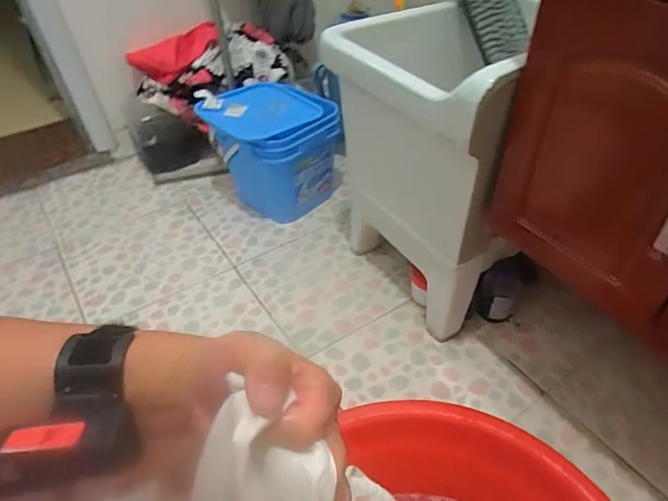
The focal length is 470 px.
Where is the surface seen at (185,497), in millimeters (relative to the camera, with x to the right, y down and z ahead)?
(-218, 367, 709)

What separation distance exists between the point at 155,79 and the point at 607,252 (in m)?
1.239

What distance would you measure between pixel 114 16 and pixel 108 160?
0.404 metres

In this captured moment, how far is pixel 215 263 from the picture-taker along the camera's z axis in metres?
1.113

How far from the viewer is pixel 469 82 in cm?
51.7

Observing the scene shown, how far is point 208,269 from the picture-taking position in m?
1.098

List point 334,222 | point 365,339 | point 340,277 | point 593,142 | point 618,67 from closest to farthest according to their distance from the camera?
1. point 618,67
2. point 593,142
3. point 365,339
4. point 340,277
5. point 334,222

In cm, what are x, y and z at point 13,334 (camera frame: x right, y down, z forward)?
(-19.4, 5.1, 29.6)

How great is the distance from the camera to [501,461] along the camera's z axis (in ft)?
1.848

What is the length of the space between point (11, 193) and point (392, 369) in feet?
3.852

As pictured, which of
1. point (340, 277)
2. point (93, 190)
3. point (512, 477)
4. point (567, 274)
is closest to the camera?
point (512, 477)

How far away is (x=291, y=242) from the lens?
1141mm

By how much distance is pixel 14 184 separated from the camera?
137.2 centimetres

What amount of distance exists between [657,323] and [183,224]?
1.051 m

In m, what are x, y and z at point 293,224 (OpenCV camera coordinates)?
(-0.102, -0.066, 1.192)

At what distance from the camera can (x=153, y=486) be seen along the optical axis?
0.716 metres

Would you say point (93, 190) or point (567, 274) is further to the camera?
point (93, 190)

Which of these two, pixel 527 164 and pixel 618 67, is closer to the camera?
pixel 618 67

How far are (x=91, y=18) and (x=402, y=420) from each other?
127.6cm

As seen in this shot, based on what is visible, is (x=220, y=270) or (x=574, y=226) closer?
(x=574, y=226)

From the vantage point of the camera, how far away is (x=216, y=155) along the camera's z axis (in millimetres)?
1458

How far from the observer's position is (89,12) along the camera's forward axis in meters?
1.247

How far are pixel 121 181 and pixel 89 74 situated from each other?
0.303 metres
